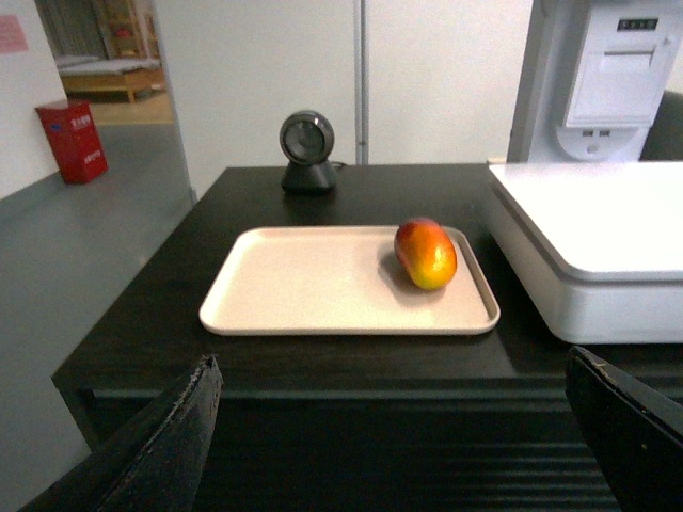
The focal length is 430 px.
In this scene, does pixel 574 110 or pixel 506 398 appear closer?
pixel 506 398

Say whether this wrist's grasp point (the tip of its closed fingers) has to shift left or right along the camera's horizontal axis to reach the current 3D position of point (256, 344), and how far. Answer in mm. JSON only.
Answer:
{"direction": "left", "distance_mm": 100}

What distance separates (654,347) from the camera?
38.2 cm

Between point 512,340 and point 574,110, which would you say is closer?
point 512,340

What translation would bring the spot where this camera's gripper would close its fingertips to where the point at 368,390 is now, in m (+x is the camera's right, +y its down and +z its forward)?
(0.006, 0.087, 0.272)

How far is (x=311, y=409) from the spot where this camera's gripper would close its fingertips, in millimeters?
300

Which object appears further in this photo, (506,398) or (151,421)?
(506,398)

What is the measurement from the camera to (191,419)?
84 mm

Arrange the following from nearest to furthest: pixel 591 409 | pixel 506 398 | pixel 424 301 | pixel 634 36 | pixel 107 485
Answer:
pixel 107 485 → pixel 591 409 → pixel 506 398 → pixel 424 301 → pixel 634 36

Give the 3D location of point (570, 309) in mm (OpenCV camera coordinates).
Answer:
(184, 37, 360)

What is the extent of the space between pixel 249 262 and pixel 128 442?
476 millimetres

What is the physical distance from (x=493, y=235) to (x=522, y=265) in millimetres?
104

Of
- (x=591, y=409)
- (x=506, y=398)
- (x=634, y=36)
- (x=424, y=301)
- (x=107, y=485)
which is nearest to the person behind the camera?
(x=107, y=485)

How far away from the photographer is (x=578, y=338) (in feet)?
1.200

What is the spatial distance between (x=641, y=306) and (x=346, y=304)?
0.267 meters

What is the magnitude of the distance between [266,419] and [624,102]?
0.601m

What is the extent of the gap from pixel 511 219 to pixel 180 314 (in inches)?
14.68

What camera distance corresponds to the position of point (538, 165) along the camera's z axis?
1.865 ft

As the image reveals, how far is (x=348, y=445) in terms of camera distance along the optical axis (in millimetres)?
395

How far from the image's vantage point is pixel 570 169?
55.8 cm

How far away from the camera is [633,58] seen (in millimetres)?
544

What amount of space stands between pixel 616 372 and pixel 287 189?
690mm

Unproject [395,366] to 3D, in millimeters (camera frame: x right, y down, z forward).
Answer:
(39, 90, 382)

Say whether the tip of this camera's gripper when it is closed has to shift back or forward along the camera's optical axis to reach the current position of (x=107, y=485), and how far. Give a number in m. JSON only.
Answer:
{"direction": "back", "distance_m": 0.037}

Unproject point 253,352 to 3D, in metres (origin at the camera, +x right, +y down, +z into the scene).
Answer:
(-0.092, 0.082, 0.401)

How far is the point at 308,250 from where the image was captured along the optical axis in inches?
22.08

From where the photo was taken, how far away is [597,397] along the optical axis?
87mm
